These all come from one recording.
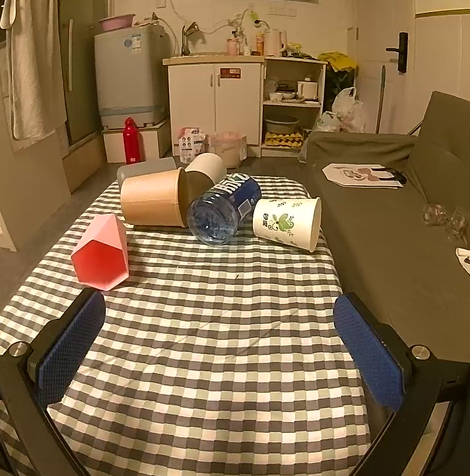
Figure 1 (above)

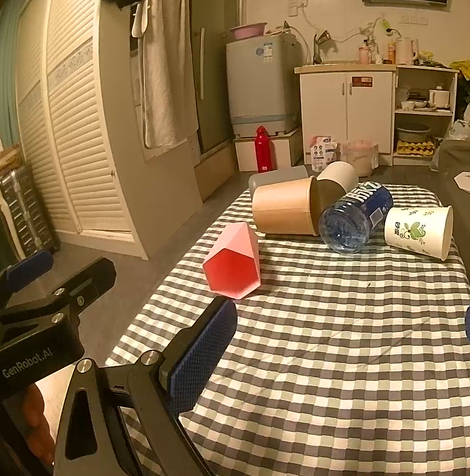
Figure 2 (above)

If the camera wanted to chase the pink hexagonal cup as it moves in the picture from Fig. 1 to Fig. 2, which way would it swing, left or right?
right
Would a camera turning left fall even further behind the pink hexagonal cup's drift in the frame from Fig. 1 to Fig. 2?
yes
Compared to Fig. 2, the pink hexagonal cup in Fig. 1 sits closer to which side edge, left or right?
left
